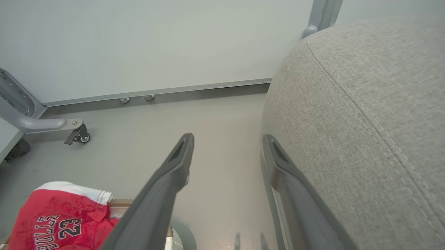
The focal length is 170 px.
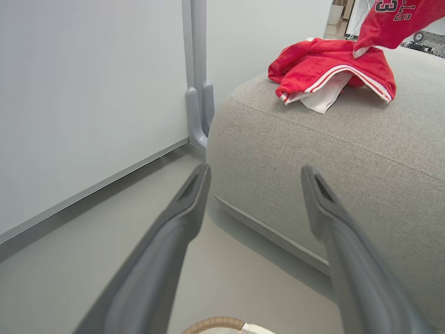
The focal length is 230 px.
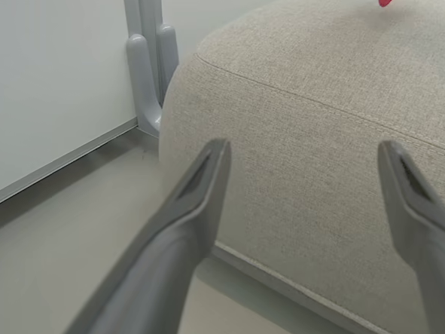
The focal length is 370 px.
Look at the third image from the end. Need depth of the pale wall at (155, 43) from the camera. around 19.1 inches
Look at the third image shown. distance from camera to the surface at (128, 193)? around 27.2 inches
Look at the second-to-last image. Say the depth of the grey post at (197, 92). around 27.4 inches
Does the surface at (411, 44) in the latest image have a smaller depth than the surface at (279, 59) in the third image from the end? yes
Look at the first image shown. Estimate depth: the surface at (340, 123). around 5.9 inches
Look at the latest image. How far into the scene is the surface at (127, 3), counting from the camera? around 23.9 inches
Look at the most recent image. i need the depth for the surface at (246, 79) around 14.0 inches
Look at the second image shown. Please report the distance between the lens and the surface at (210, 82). around 28.0 inches
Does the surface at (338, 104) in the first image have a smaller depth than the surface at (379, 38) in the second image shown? yes
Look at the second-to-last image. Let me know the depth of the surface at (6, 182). around 16.9 inches
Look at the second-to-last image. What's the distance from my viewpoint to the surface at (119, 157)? around 23.3 inches
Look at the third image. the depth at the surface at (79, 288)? around 21.8 inches
